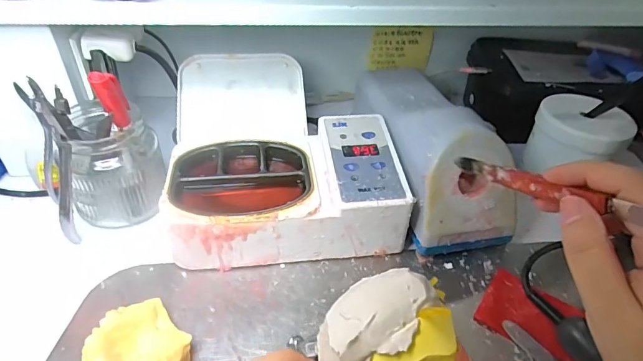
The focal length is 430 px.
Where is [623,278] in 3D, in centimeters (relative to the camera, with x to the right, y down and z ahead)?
(13.3, 4.3, 18.8)

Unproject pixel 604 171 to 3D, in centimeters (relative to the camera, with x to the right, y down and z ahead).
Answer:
(13.3, -0.4, 20.0)

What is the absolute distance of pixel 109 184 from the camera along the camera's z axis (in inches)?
13.89

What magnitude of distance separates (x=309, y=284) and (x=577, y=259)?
0.189 metres

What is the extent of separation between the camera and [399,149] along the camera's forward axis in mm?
367

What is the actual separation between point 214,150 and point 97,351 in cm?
17.6

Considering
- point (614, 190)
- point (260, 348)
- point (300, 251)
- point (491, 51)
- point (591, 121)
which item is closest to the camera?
point (614, 190)

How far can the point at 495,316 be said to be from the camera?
0.310m

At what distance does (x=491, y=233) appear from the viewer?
0.348m

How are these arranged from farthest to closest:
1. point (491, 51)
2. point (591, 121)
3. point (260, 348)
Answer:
1. point (491, 51)
2. point (591, 121)
3. point (260, 348)

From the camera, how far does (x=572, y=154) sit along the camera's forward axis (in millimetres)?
369

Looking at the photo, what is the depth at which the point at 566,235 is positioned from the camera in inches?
8.09

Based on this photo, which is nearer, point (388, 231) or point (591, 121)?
point (388, 231)

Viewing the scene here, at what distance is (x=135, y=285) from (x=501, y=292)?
0.912ft

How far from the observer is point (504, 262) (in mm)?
350

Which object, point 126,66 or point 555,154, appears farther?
point 126,66

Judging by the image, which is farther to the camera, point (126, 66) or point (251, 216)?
point (126, 66)

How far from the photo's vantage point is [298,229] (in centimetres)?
32.1

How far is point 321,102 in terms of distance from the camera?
0.541 meters

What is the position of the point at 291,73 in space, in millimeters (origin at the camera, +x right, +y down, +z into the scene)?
(-32, -111, 445)

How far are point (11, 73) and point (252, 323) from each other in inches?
12.23

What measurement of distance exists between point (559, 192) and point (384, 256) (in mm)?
158

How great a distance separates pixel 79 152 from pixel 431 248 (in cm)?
28.8
